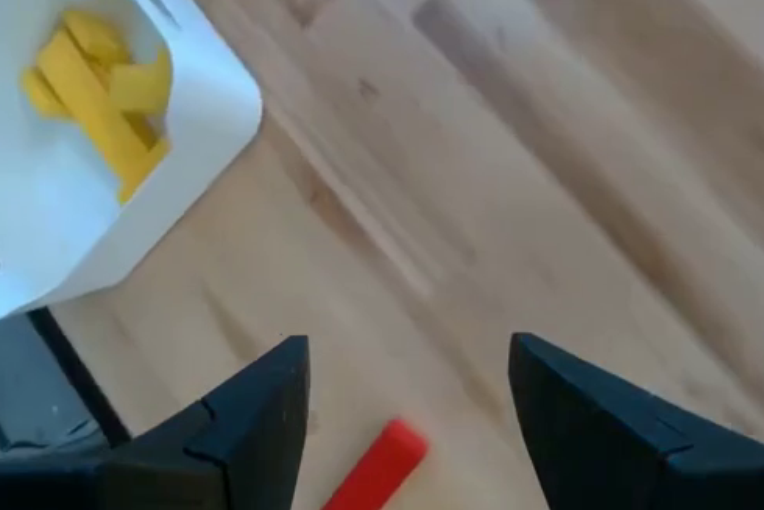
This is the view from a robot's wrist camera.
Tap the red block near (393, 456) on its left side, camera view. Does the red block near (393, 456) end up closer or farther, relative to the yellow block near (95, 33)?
farther
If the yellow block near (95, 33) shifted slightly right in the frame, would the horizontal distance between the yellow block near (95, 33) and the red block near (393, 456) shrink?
yes
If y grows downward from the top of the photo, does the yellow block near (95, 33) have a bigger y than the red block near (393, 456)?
no
